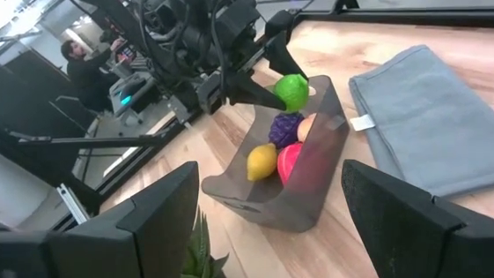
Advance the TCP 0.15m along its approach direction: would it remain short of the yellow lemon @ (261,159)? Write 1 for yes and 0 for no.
1
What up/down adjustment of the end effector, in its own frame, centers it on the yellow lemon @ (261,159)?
down by 0.139m
